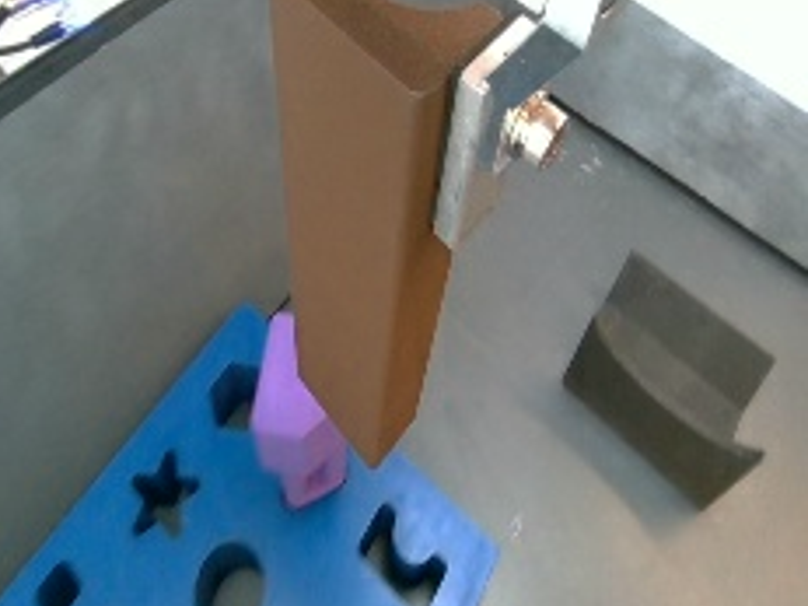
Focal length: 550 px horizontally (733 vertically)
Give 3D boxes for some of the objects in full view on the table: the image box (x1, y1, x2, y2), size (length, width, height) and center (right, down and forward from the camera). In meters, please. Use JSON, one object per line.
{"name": "dark gray curved block", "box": [563, 252, 773, 508], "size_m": [0.118, 0.110, 0.065], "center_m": [0.209, 0.023, 0.452]}

